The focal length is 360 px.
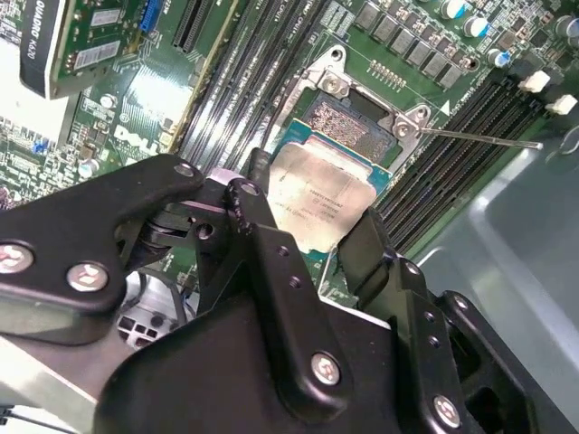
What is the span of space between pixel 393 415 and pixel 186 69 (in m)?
0.179

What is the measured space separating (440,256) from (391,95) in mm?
106

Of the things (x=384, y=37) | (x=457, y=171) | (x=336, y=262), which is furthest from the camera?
(x=336, y=262)

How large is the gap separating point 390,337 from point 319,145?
0.076m

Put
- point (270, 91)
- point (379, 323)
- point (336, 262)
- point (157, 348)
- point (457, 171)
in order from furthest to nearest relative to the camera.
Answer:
1. point (336, 262)
2. point (457, 171)
3. point (270, 91)
4. point (379, 323)
5. point (157, 348)

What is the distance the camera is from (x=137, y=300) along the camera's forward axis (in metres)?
0.290

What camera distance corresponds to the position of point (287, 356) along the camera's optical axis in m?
0.063

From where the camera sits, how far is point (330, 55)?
0.587ft

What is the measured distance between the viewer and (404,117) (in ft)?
0.632

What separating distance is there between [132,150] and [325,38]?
0.411 feet

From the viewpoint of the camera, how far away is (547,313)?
152mm

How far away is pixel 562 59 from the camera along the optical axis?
0.179 metres

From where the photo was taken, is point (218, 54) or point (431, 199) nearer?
point (218, 54)

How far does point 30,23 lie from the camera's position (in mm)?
113

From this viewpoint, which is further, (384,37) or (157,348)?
(384,37)

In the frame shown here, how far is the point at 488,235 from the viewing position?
201mm

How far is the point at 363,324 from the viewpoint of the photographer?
0.091 m

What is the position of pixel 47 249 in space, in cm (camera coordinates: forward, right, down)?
(6.3, -4.2, 0.6)

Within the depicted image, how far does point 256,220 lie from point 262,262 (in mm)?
21

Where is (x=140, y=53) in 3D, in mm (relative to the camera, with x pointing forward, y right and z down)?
(182, -75, -82)

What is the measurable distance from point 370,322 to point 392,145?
0.133 meters

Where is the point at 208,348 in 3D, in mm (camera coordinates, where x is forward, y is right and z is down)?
(65, -14, 24)

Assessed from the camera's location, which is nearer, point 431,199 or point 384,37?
point 384,37
